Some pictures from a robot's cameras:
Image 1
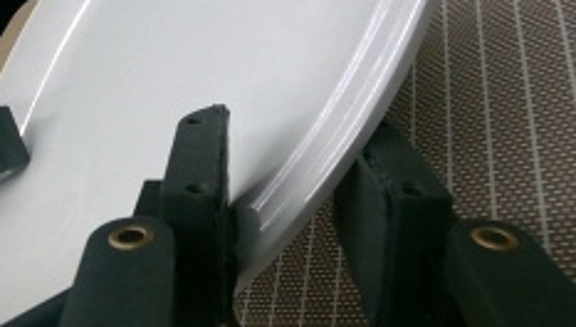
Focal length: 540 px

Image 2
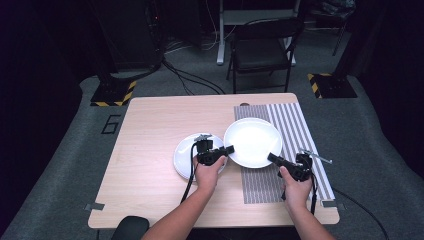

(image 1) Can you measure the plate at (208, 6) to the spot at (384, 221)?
12.2 cm
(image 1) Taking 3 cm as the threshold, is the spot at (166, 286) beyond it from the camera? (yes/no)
yes
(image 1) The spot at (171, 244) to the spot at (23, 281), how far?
11.9 cm
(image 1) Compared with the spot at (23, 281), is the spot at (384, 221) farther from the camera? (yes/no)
no
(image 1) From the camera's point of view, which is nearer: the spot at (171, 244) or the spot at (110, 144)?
the spot at (171, 244)
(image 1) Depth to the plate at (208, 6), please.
17.4 cm
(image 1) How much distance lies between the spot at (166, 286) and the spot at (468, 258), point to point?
3.7 cm
